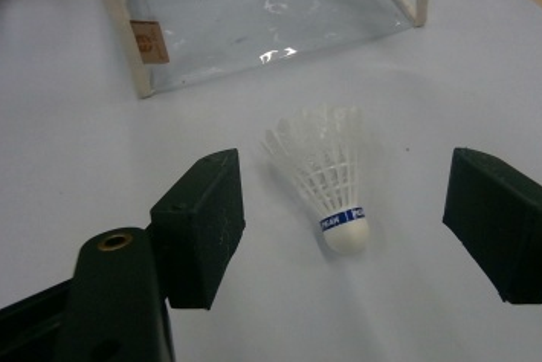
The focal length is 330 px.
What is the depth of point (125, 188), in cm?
21.7
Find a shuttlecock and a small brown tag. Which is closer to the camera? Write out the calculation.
Shuttlecock: pixel (312, 144), depth ≈ 18.9 cm
Small brown tag: pixel (147, 32), depth ≈ 21.8 cm
Comparison: 18.9 < 21.8
Answer: shuttlecock
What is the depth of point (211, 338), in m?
0.175
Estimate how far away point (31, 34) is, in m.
0.289
